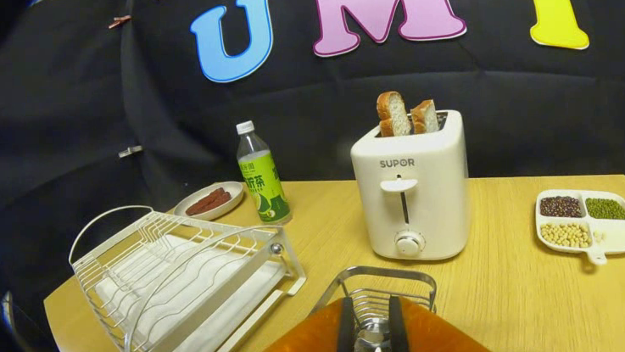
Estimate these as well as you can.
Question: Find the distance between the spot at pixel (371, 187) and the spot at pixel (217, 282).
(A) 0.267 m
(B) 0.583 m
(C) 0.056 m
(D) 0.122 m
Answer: (A)

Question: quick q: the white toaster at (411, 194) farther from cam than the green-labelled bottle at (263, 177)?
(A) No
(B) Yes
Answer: (A)

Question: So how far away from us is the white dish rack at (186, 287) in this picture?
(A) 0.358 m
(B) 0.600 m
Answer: (A)

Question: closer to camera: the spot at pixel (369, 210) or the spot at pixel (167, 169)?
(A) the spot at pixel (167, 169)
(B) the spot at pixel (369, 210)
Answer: (B)

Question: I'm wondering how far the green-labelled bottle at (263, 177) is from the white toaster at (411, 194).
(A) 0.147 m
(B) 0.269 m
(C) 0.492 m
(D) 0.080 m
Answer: (B)

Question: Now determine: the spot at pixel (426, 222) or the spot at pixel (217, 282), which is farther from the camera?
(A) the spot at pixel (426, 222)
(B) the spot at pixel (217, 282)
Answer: (B)

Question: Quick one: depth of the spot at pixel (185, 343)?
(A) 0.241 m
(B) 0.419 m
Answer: (A)

